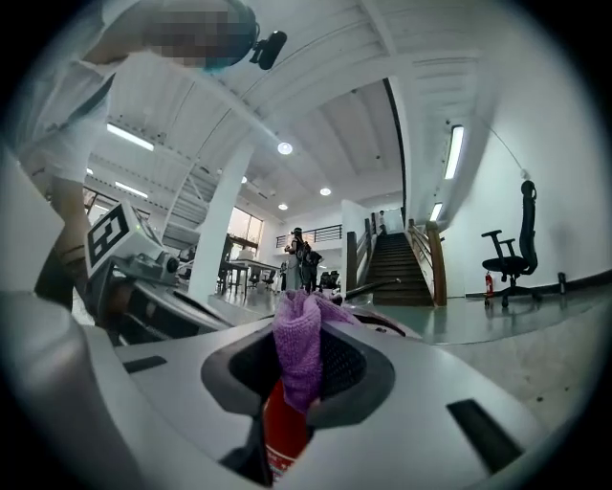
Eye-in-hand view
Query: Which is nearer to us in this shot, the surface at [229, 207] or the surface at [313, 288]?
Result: the surface at [229, 207]
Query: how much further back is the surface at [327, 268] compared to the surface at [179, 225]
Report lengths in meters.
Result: 6.38 m
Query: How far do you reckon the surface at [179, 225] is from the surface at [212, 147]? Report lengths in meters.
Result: 1.94 m
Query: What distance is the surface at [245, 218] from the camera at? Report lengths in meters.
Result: 8.08 m
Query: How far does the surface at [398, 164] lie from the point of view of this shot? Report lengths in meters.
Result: 5.12 m
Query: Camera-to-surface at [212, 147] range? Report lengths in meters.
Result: 2.21 m
